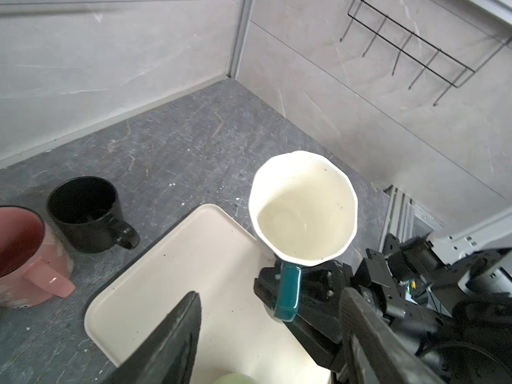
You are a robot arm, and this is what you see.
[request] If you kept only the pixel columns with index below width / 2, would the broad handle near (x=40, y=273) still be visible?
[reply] yes
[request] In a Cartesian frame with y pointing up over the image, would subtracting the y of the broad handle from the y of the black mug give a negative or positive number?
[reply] positive
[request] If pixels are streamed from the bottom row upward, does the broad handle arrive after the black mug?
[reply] no
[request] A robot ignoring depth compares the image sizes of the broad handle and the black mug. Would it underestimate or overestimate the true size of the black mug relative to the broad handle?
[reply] underestimate
